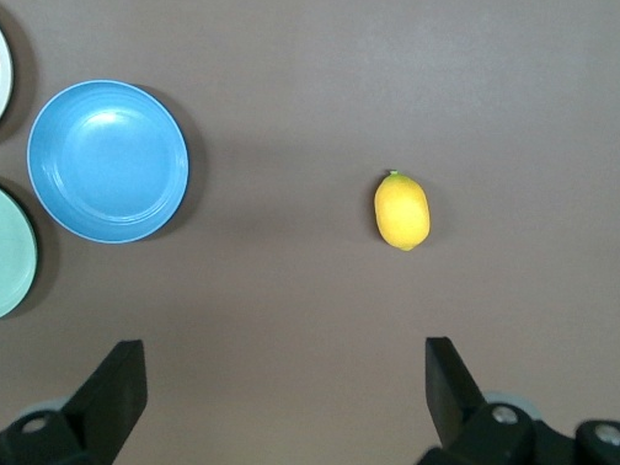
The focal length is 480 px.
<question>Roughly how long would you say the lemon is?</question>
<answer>0.087 metres</answer>
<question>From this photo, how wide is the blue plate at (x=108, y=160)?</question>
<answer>0.198 metres</answer>
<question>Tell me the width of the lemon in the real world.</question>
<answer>0.060 metres</answer>
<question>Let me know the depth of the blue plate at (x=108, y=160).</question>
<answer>0.587 metres</answer>
